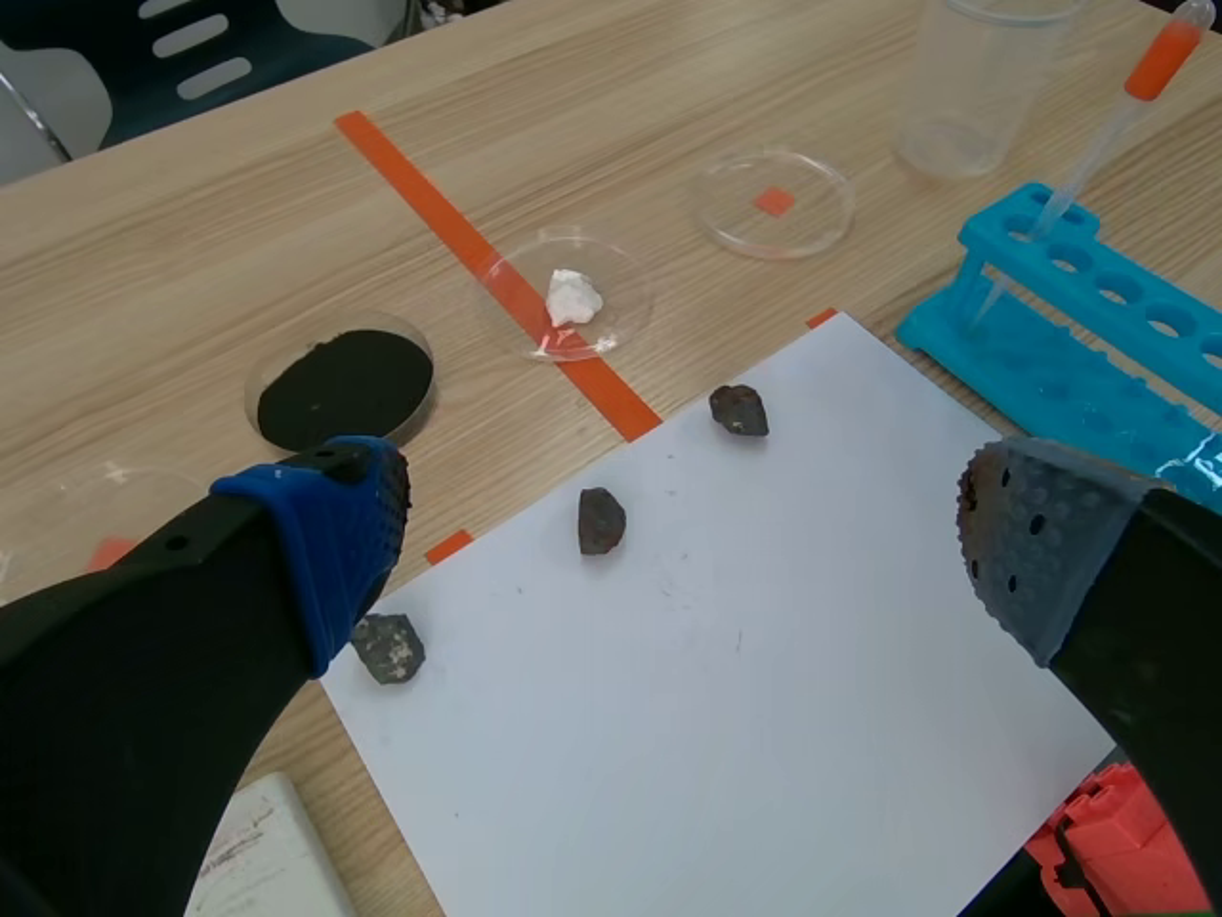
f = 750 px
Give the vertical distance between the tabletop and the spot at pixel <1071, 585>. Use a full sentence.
Measured up from the tabletop, the spot at pixel <1071, 585> is at 7.6 inches.
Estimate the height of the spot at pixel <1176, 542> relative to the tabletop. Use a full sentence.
The spot at pixel <1176, 542> is 8.2 inches above the tabletop.
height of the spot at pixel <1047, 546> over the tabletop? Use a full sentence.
Measured up from the tabletop, the spot at pixel <1047, 546> is at 7.6 inches.
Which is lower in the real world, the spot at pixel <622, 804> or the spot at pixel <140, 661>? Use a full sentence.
The one that's lower is the spot at pixel <622, 804>.
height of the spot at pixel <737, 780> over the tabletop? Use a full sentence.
The spot at pixel <737, 780> is 0.0 inches above the tabletop.
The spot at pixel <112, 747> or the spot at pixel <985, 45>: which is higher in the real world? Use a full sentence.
The one that's higher is the spot at pixel <112, 747>.
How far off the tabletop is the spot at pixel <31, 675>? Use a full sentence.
The spot at pixel <31, 675> is 8.7 inches above the tabletop.
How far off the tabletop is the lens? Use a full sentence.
The camera is 10.8 inches above the tabletop.
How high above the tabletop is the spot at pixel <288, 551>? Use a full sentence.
The spot at pixel <288, 551> is 7.8 inches above the tabletop.
